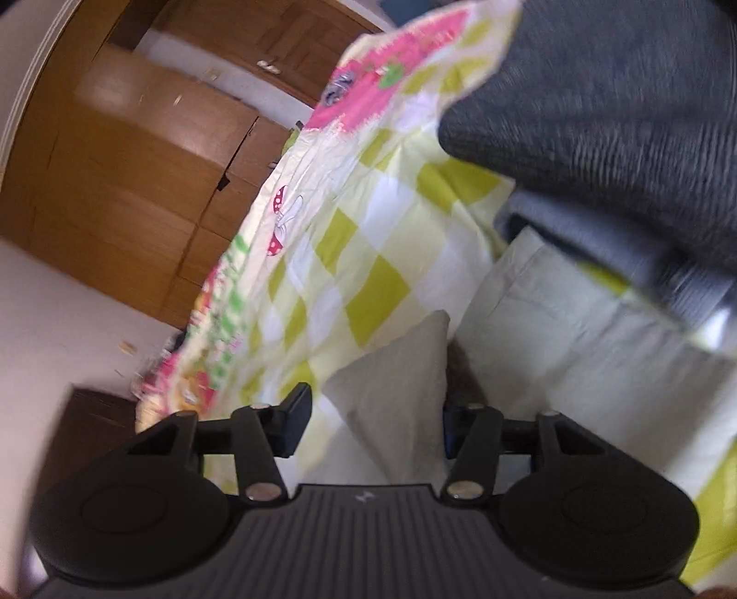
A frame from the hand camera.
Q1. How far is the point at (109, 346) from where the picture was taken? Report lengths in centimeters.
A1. 173.5 centimeters

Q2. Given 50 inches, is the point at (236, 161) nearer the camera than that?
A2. no

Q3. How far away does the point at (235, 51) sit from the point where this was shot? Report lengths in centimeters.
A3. 181.4 centimeters

